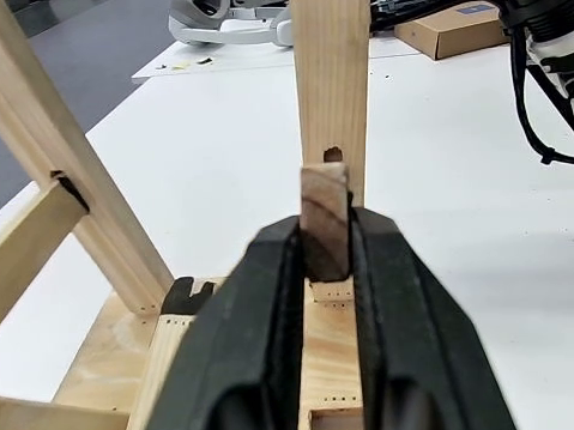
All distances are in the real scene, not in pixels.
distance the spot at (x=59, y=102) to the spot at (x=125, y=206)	6.7 cm
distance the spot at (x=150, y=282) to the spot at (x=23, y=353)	15.3 cm
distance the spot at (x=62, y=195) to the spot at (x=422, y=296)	20.8 cm
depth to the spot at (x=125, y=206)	23.2 cm
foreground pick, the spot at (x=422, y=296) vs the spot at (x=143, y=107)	the spot at (x=422, y=296)
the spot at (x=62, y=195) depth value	20.8 cm
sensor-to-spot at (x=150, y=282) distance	25.6 cm
